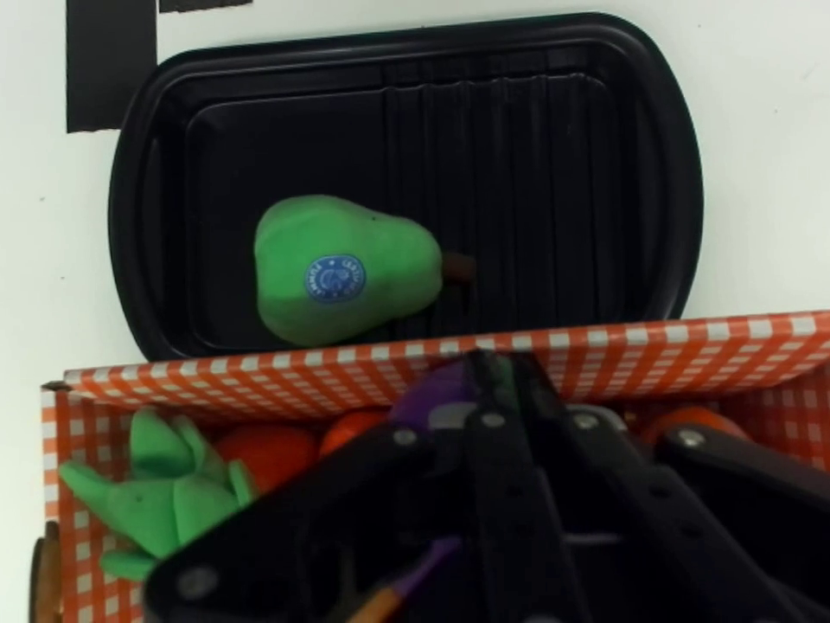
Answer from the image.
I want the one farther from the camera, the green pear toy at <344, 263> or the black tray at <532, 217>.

The black tray.

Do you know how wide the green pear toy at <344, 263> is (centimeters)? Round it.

5 cm.

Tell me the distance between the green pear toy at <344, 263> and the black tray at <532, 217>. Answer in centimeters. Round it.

10 cm.

